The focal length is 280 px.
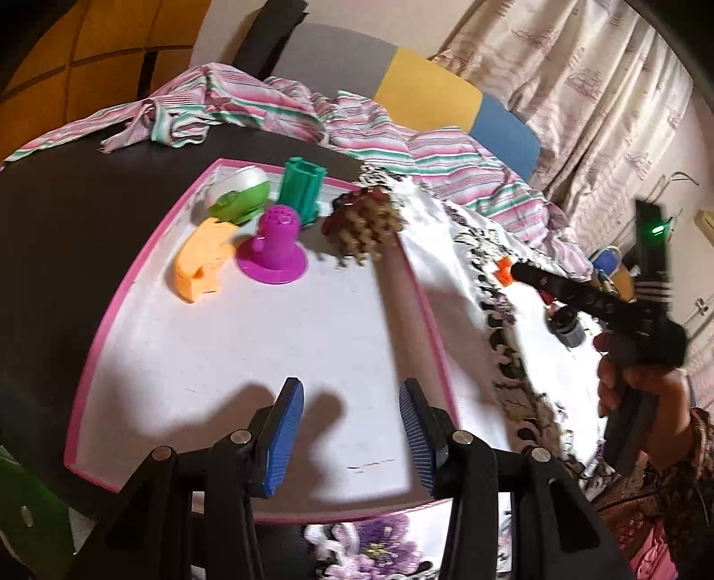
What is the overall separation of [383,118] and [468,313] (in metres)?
0.672

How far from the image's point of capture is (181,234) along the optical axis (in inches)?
7.30

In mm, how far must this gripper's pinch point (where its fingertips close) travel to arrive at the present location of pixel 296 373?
38

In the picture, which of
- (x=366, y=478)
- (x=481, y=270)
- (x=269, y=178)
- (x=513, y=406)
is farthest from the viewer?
(x=481, y=270)

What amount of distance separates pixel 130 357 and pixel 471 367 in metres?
0.249

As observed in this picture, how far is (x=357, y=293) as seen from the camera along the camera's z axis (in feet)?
0.699

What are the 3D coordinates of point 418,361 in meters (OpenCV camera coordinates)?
(0.044, 0.033, 0.174)

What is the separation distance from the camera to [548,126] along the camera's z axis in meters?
0.802

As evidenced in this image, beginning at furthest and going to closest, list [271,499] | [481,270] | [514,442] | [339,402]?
[481,270]
[514,442]
[339,402]
[271,499]

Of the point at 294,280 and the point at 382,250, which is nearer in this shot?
the point at 294,280

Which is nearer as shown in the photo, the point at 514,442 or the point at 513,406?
the point at 514,442

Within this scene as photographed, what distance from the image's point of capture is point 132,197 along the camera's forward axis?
0.627 ft

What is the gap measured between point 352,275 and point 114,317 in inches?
6.97

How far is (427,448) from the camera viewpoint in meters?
0.075

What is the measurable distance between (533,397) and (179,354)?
0.291m

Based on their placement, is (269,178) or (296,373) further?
(269,178)

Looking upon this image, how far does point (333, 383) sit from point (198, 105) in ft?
1.737

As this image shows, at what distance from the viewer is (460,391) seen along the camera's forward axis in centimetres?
19.2

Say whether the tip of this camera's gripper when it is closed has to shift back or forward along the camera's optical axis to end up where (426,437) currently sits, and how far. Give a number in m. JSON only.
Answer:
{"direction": "back", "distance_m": 0.052}

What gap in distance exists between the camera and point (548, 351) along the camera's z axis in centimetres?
29.6

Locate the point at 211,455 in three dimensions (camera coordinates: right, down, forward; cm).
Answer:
(-4.0, 4.2, 6.4)

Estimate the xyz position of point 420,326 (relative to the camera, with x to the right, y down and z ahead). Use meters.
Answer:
(0.047, 0.010, 0.181)

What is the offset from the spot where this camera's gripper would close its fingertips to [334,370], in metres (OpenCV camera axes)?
(-0.010, 0.001, 0.032)

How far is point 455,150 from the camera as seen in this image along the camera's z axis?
68.6 cm

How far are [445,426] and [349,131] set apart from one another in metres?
0.686

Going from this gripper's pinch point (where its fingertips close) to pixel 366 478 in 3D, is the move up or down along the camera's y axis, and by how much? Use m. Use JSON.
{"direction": "down", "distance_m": 0.053}

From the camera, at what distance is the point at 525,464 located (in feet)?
0.203
